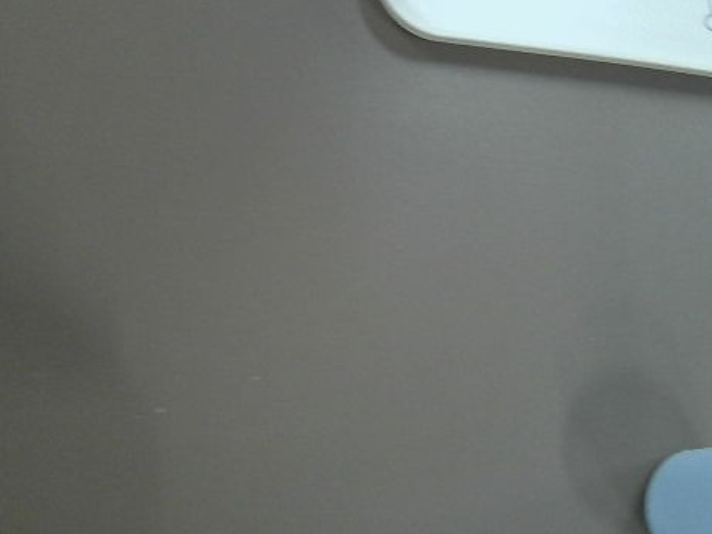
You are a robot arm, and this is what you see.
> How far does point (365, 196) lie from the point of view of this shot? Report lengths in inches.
14.1 in.
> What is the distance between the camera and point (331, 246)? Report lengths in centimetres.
35.0 cm.
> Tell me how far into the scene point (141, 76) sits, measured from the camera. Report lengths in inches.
13.5 in.
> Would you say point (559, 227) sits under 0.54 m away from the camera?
Yes.
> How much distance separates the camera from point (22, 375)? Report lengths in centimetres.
30.8 cm.
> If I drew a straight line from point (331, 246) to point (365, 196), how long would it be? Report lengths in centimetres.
3.1 cm.
